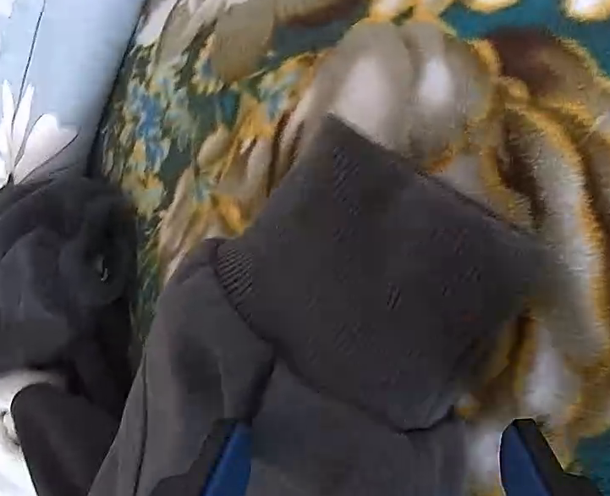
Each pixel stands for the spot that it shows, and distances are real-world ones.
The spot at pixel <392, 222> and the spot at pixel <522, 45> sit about seven centimetres from each other.
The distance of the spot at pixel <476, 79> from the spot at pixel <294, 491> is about thirteen centimetres.
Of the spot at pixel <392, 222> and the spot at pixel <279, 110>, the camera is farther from the spot at pixel <279, 110>.
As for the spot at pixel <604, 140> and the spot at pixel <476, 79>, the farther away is the spot at pixel <476, 79>.
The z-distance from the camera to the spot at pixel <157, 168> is twenty-nine centimetres.
